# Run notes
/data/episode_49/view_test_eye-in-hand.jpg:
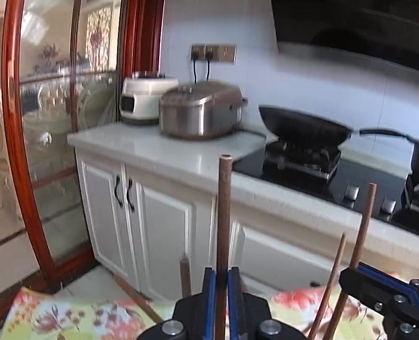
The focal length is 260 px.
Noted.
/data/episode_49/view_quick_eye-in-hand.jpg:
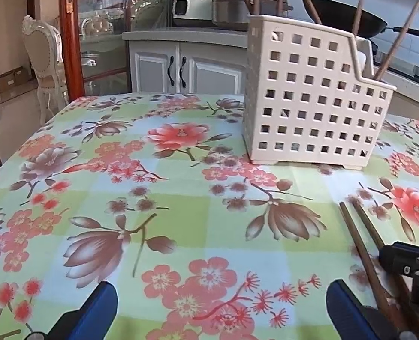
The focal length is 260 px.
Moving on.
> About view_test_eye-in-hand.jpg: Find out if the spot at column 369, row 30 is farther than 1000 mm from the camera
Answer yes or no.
No
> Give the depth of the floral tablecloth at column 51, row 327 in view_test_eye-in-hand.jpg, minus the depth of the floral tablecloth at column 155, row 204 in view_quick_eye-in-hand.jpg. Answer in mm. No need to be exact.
93 mm
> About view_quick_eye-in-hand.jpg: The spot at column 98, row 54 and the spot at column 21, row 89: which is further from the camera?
The spot at column 21, row 89
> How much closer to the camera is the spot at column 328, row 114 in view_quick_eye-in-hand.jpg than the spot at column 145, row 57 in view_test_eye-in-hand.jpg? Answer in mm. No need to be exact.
1177 mm
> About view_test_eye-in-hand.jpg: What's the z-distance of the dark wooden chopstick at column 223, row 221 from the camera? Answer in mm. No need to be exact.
Approximately 117 mm
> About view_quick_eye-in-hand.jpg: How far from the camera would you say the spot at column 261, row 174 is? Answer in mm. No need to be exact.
Approximately 260 mm
